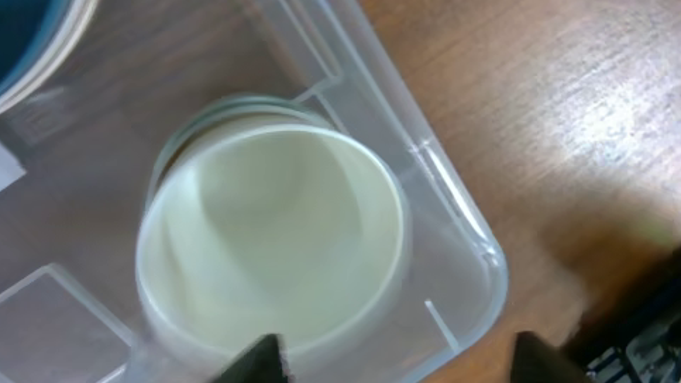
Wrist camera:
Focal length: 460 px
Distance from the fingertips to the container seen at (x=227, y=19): 21 cm.
